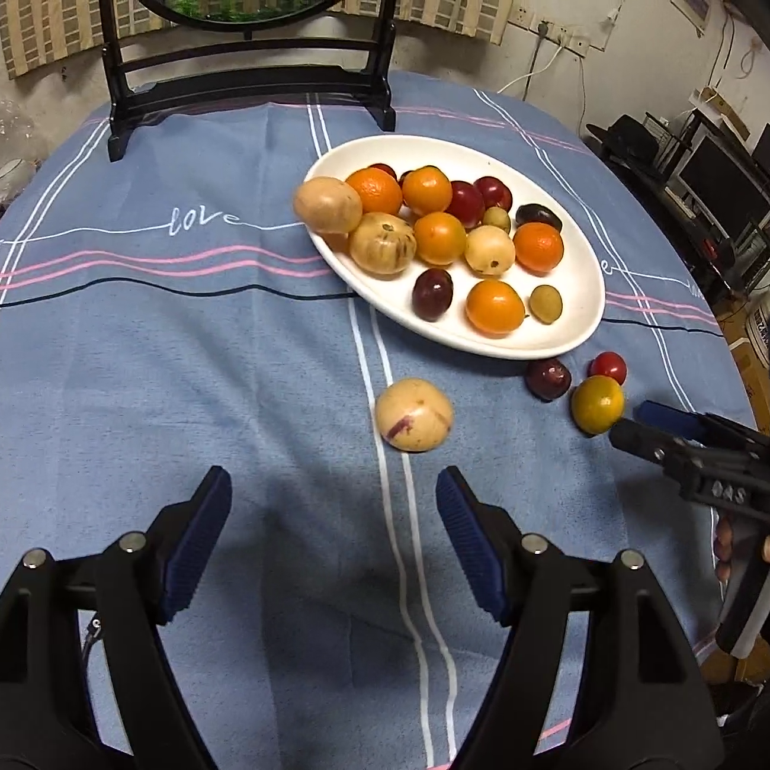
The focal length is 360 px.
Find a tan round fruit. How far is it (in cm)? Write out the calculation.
Position in the image: (413, 413)
Edges: (386, 389), (440, 443)
Span in pixels = sqrt((440 - 386)^2 + (443 - 389)^2) = 76 px
Actual span: about 4.0 cm
Distance = focal length * actual span / span in pixels = 360 * 4.0 / 76 = 18.9 cm
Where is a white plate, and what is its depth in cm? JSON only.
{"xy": [577, 276], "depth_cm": 25.3}
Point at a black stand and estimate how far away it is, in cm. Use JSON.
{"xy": [366, 86], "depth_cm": 37.5}
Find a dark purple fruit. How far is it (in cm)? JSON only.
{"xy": [432, 292], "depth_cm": 20.8}
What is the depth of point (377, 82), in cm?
35.9
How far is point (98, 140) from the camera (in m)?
0.33
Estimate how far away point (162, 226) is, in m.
0.25
